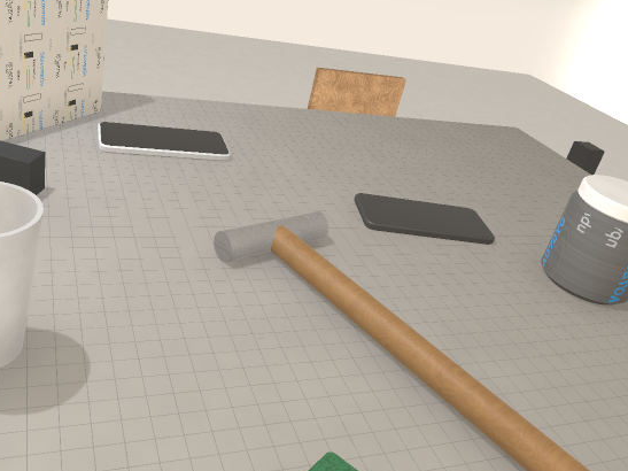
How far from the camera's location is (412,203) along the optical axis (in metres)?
0.701

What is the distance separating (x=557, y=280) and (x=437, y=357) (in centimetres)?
23.8

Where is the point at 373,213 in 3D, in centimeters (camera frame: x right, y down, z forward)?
(6.2, -2.3, 65.9)

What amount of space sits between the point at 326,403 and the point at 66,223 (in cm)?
27.3

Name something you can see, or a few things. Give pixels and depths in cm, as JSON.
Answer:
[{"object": "hammer", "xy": [412, 350], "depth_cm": 44.9}, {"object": "phone", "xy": [162, 141], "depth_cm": 69.6}]

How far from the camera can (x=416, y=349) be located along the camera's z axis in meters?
0.448

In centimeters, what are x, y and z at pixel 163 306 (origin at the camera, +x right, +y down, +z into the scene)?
(-11.1, 5.2, 46.2)

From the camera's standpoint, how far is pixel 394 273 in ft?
1.892

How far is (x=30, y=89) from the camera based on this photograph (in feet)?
2.085

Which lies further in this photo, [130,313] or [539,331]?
[539,331]

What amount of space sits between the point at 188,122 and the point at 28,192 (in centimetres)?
43.7

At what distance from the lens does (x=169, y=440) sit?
359mm

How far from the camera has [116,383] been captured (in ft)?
1.270

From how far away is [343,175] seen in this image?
750mm

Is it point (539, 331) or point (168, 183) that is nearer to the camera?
point (539, 331)

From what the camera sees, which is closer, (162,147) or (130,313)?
(130,313)

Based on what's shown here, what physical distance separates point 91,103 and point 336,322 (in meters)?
0.429

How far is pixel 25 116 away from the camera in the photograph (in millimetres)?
645
